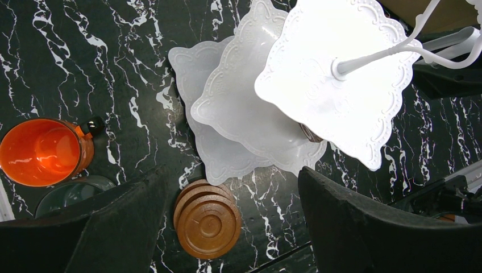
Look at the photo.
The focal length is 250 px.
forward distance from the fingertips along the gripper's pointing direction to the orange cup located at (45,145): 0.143 m.
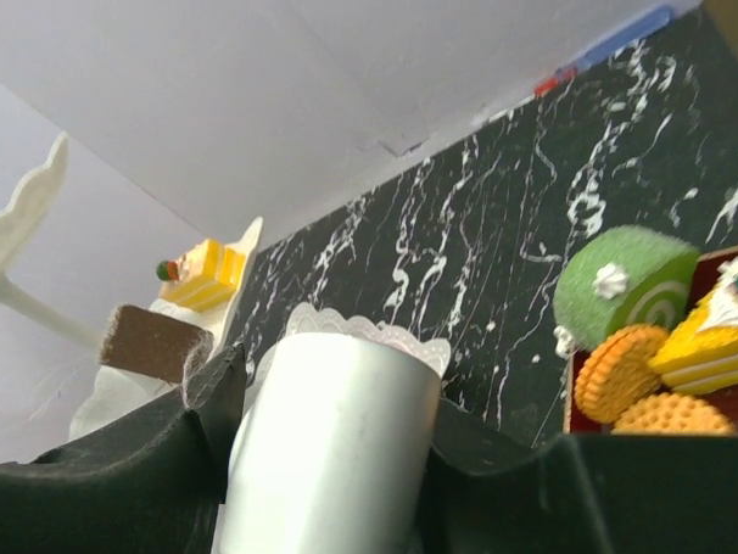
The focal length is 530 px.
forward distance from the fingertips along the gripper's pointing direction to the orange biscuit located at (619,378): 0.032 m.
